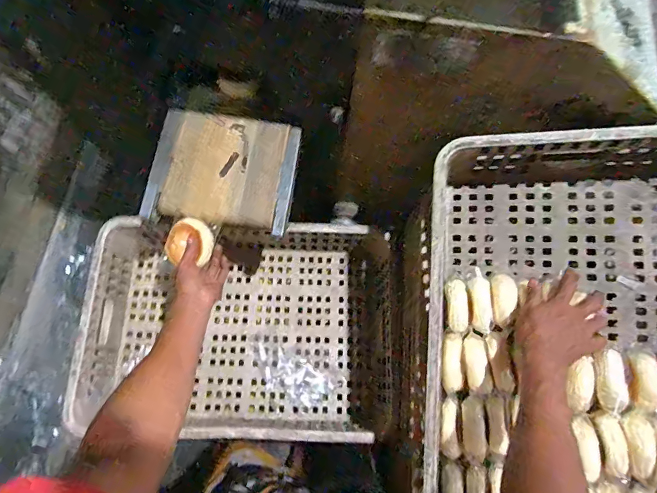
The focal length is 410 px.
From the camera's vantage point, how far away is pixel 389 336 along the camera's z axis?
0.909m

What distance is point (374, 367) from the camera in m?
0.900

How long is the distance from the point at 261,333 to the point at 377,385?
283 millimetres

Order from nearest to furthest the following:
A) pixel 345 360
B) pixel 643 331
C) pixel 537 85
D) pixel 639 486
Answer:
1. pixel 639 486
2. pixel 643 331
3. pixel 537 85
4. pixel 345 360

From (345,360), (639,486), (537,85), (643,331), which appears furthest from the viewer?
(345,360)

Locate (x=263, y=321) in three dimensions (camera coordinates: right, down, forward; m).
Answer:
(-0.150, 0.173, 0.952)

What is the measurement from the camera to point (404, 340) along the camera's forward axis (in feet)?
2.923

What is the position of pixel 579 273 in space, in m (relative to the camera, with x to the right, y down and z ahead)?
(0.421, 0.045, 0.691)

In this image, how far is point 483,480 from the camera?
609 millimetres

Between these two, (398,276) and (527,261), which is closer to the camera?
(527,261)

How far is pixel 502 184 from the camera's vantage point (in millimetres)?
726

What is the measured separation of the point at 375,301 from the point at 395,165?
31.4cm

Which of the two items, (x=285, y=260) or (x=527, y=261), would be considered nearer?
(x=527, y=261)

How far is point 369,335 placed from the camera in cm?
92.8

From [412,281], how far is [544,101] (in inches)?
16.98

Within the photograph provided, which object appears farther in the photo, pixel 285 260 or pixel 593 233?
pixel 285 260

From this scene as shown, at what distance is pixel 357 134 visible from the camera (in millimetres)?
954

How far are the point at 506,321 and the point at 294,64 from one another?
661 millimetres

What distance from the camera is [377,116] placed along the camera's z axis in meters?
0.929

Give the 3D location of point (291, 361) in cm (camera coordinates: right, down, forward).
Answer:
(-8.3, 26.1, 93.3)

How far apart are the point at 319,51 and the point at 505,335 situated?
665mm

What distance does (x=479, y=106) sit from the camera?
0.835m

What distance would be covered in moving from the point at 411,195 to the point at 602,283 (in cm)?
40.9
